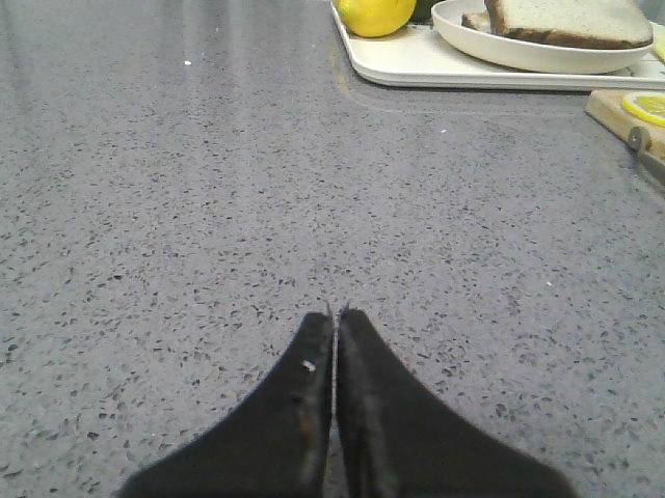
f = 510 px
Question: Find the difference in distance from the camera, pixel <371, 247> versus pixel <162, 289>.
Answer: Approx. 3 centimetres.

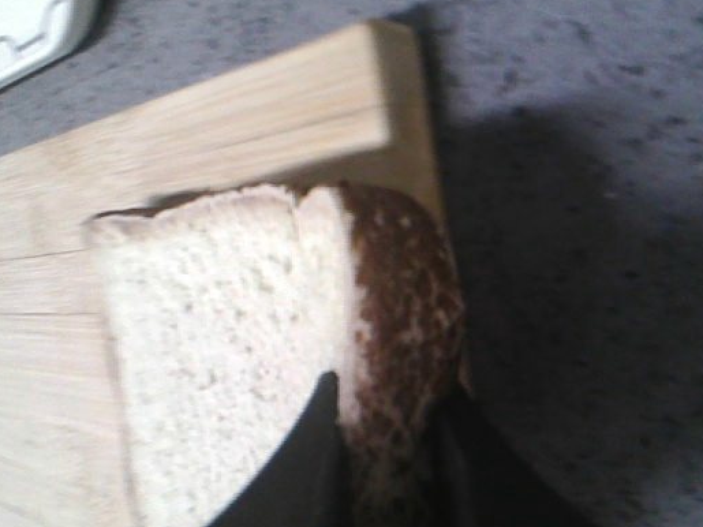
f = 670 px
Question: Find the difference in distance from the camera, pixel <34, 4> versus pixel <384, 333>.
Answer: Approx. 18 centimetres.

